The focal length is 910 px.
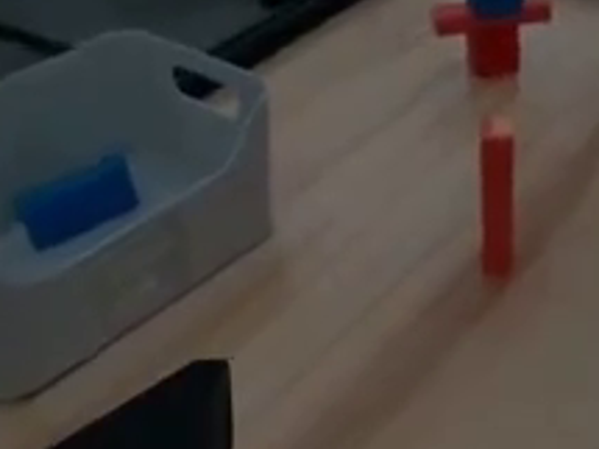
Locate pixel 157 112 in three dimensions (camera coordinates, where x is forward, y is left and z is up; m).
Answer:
(0.539, 0.082, 0.065)

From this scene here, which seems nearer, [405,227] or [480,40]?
[405,227]

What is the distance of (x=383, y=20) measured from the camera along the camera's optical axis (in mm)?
695

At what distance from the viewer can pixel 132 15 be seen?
301.4 centimetres

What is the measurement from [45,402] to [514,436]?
20.8cm

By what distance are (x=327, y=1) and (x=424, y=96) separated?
6.30 inches

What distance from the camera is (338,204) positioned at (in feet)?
1.66

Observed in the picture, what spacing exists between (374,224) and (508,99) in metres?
0.15

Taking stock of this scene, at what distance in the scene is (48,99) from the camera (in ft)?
1.70

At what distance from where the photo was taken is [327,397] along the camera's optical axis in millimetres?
393

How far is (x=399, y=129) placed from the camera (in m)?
0.56

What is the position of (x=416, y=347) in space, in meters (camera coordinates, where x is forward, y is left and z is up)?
(0.409, -0.054, -0.056)

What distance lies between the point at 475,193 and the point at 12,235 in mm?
260

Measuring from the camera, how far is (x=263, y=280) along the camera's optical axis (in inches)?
18.23

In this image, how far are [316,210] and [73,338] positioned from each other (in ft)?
0.51

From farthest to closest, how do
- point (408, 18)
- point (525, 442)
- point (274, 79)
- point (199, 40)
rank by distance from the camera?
point (199, 40) > point (408, 18) > point (274, 79) > point (525, 442)

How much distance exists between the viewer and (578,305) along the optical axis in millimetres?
416

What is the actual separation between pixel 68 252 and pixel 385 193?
0.582 ft

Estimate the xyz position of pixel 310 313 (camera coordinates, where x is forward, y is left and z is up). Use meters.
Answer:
(0.438, -0.006, -0.043)

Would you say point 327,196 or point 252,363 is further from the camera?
point 327,196

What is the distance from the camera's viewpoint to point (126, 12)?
304.0 cm

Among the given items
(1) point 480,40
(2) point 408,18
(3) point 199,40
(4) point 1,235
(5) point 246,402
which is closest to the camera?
(5) point 246,402
